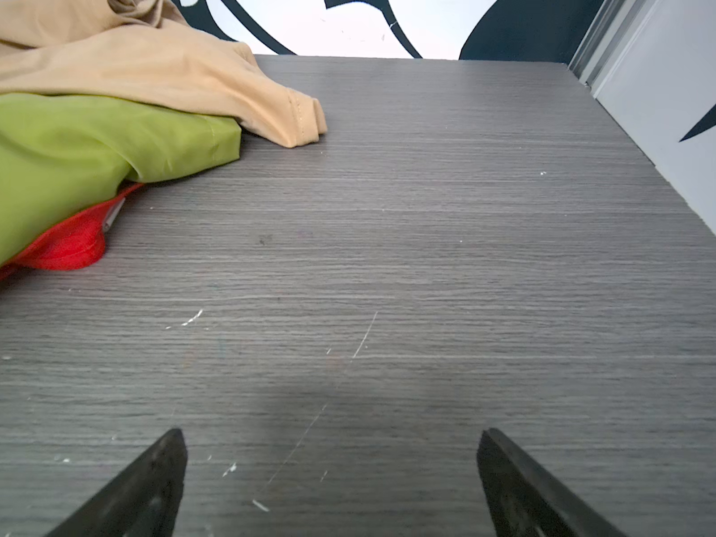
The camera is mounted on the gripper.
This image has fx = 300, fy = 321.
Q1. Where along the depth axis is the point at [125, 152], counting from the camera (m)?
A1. 0.169 m

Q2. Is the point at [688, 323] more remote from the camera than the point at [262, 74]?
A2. no

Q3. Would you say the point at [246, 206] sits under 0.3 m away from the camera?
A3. yes

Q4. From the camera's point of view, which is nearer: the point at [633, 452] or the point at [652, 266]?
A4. the point at [633, 452]

